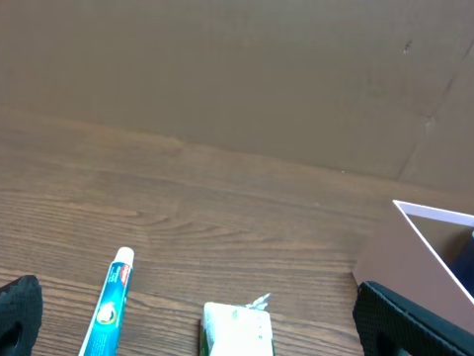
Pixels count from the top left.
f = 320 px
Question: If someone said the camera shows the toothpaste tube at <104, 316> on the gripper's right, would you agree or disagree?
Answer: disagree

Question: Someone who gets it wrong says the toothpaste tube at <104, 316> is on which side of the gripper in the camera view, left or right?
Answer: right

